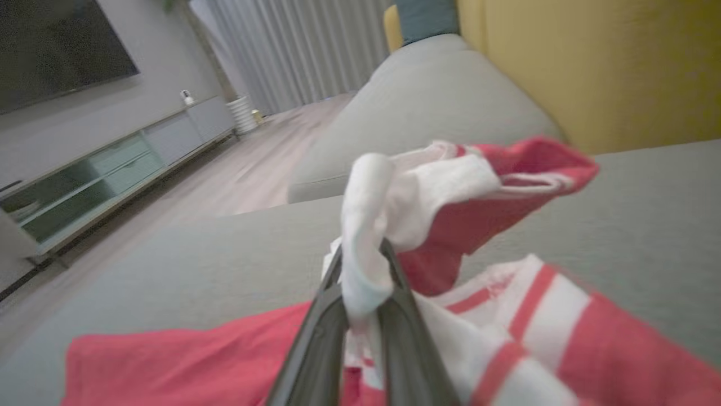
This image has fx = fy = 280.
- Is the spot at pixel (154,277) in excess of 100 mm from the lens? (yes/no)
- Yes.
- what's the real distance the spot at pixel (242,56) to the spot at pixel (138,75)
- Approx. 1484 mm.
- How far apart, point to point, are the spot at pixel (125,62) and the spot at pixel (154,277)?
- Approx. 2915 mm.
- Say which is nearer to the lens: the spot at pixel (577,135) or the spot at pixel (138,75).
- The spot at pixel (577,135).
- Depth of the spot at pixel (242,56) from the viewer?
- Approx. 3508 mm.
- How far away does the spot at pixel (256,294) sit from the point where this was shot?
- Approx. 258 mm.
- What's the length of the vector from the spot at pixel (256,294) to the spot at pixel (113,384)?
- Approx. 120 mm.
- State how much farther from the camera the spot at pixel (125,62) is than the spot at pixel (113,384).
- Approx. 2038 mm.
